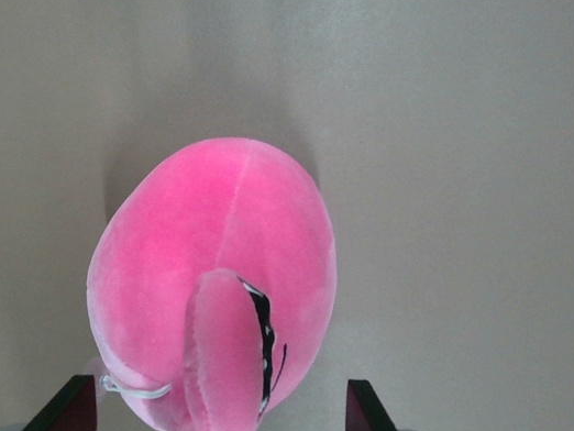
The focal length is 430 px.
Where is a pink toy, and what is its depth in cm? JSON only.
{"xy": [212, 280], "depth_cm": 15.0}
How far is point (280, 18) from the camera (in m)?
0.265
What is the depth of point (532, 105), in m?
0.263
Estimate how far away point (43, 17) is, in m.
0.280
